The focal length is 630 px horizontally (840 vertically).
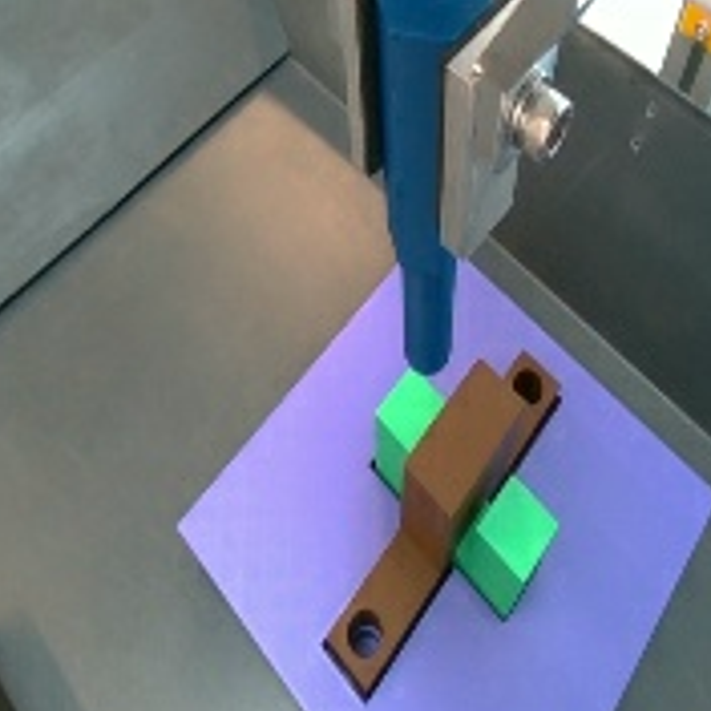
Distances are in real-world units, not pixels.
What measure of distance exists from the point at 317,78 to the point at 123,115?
17.3cm

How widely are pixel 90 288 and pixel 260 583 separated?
9.98 inches

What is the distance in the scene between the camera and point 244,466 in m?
0.389

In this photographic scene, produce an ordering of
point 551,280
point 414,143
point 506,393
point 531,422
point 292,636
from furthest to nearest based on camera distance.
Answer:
point 551,280, point 531,422, point 292,636, point 506,393, point 414,143

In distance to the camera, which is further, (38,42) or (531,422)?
(38,42)

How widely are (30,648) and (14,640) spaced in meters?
0.012

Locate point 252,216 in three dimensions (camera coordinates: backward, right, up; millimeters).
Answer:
(-530, -86, 88)

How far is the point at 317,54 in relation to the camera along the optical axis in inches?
22.49

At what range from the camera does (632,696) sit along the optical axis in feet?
1.245

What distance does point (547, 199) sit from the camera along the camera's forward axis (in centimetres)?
46.1

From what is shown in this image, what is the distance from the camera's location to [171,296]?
0.502 m

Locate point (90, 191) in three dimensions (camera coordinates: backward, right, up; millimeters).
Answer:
(-525, -217, 102)

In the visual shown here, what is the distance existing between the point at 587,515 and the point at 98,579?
0.309 m

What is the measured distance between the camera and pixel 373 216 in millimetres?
524

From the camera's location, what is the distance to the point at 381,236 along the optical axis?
0.516m

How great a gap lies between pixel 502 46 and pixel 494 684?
0.954ft

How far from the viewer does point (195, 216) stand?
0.532 m

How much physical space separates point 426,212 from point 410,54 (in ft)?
0.106

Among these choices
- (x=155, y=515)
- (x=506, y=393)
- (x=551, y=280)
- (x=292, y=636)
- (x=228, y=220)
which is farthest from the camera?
(x=228, y=220)

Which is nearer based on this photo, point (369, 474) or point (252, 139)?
point (369, 474)

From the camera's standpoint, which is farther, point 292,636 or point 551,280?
point 551,280

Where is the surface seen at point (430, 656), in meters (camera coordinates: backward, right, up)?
(-0.343, 0.041, -0.121)

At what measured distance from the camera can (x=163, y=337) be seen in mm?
489
